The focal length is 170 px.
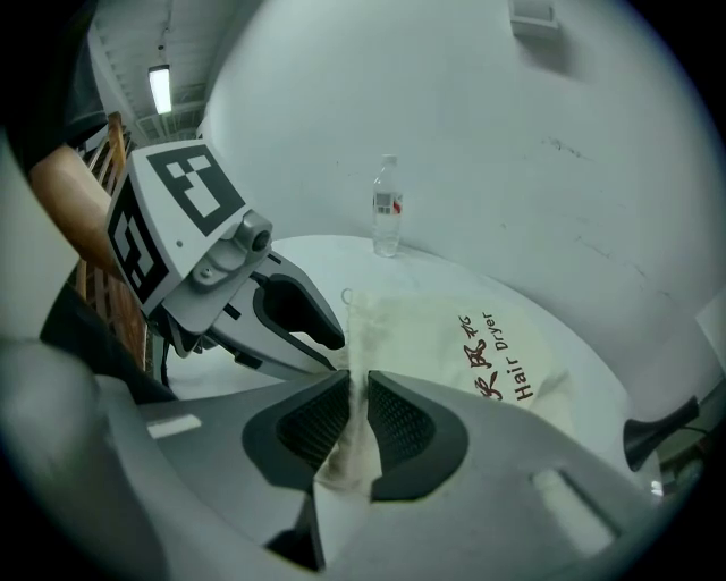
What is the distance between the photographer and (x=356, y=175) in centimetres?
46.4

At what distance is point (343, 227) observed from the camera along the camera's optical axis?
61.1 centimetres

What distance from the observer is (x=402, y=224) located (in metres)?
0.452

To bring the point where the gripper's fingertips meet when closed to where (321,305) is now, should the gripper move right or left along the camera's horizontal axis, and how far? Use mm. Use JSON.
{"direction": "left", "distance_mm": 31}

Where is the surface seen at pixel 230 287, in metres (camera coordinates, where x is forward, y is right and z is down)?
(0.096, -0.085, 0.000)

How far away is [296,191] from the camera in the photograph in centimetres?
69.6

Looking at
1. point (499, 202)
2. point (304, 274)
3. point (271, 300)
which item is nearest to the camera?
point (271, 300)

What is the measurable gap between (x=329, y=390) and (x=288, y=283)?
0.099 meters

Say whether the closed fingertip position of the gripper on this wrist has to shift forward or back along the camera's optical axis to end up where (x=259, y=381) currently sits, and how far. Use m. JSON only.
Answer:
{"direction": "forward", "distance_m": 0.074}

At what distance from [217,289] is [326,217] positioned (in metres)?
0.630

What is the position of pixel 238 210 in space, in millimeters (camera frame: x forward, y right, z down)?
(90, -78, -49)

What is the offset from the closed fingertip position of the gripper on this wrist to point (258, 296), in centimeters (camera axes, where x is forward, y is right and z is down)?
(0.6, -6.7, -4.7)

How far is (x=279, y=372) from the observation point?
4.07 inches

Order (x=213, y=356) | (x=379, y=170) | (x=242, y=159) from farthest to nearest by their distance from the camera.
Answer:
(x=242, y=159) > (x=379, y=170) > (x=213, y=356)

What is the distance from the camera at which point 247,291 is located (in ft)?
0.353

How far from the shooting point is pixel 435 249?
0.421m

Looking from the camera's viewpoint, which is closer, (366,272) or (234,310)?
(234,310)

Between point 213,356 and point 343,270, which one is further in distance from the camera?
point 343,270

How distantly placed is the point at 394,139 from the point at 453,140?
146 mm

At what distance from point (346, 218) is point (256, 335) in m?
0.556

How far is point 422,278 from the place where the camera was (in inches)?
13.72

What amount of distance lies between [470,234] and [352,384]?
396 millimetres

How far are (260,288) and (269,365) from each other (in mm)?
56

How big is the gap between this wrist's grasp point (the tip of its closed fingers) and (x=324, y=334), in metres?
0.060

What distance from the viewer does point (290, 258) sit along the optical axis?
0.423m

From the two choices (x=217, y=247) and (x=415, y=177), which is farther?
(x=415, y=177)

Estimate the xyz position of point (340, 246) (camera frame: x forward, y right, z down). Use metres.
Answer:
(0.467, -0.057, -0.114)
